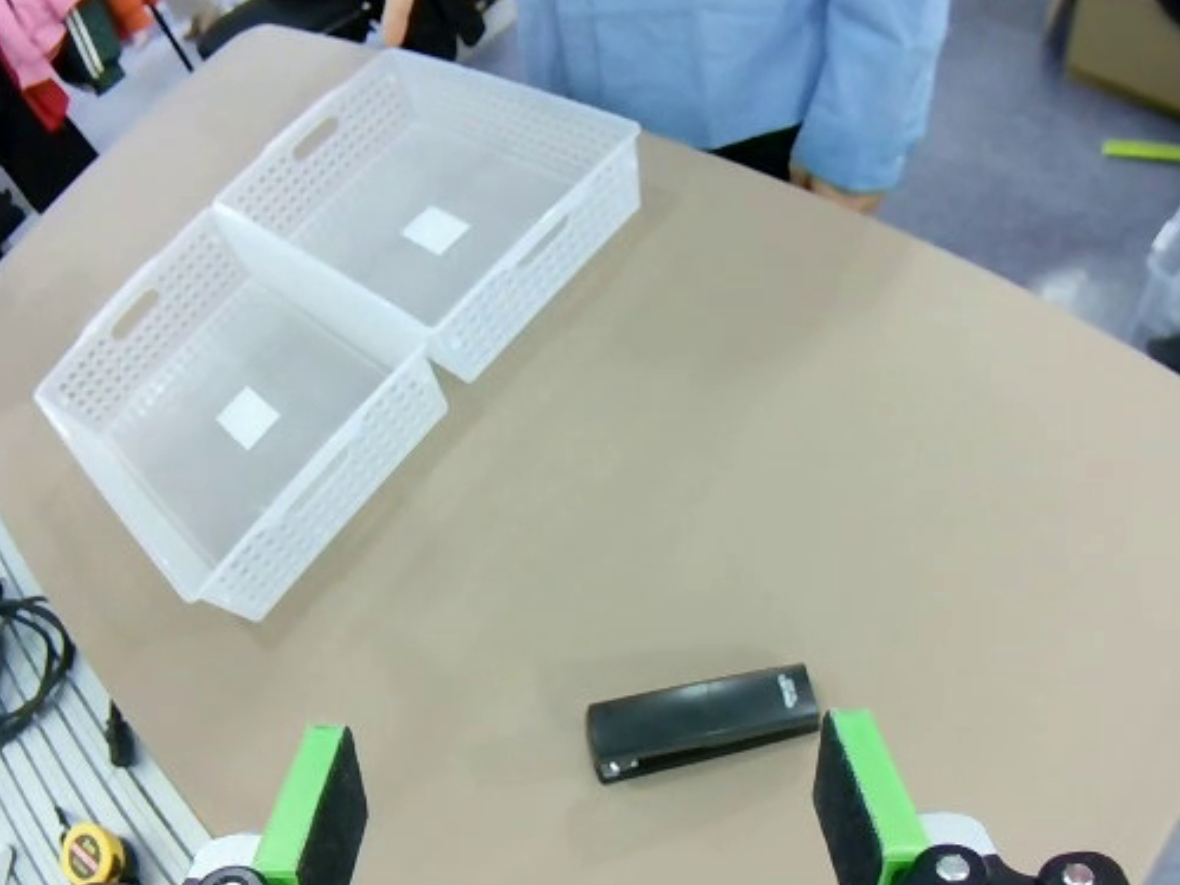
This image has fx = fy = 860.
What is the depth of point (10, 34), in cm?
135.0
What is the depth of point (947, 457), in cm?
47.4
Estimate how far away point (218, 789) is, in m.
0.487
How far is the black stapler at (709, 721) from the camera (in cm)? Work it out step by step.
Real span ≈ 11.2 cm
Opposite edges: (590, 745), (815, 700)
Span in pixels = √((815 − 590)² + (745 − 700)²) = 229 px
Depth = focal length × real span ÷ span in pixels = 860 × 11.2 ÷ 229 = 42.1 cm
